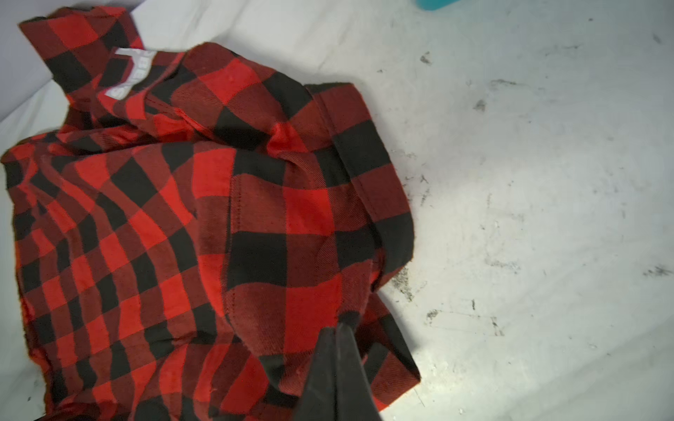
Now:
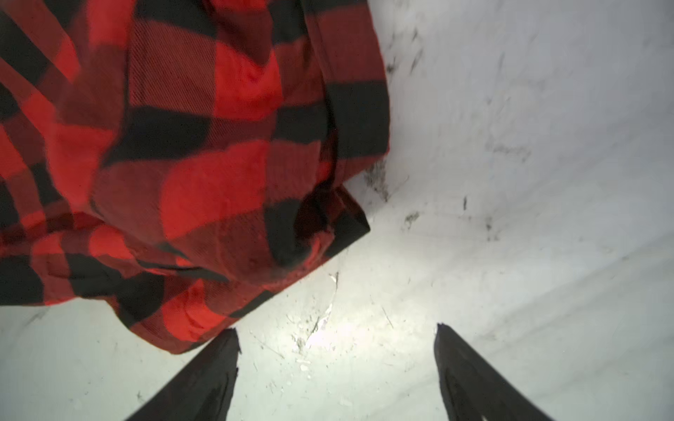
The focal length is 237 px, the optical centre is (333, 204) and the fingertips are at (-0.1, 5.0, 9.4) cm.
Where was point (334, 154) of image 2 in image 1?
[381, 267]
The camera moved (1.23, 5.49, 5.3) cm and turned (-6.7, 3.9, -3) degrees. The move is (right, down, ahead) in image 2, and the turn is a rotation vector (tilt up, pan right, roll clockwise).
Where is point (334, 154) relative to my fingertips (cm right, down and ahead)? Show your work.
Match in image 1: (381, 267)
Lens distortion: small, but non-square pixels can throw off triangulation
Depth ~ 12.4 cm
Right of the camera = (x - centre x) * depth / focal length = (334 - 333) * 12.4 / 237 = 0.1 cm
Down from the camera = (y - centre y) * depth / focal length = (154 - 204) * 12.4 / 237 = -2.6 cm
From the fingertips = (right, down, depth) - fingertips = (0.1, -2.6, 12.4) - (-0.1, 5.0, 9.4) = (0.2, -7.6, 3.0) cm
Is that point where the fingertips would close? no
